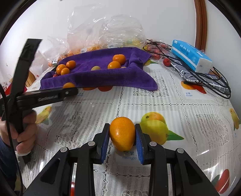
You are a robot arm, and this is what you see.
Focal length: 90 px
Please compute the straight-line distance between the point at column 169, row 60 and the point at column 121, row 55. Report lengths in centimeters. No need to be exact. 16 centimeters
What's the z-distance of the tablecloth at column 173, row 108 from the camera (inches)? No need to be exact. 6 inches
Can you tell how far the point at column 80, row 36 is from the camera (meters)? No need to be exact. 0.31 meters
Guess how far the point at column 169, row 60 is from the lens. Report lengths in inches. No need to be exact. 10 inches
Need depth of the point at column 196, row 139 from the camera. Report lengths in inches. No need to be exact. 4 inches
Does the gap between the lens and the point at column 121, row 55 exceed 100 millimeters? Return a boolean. true
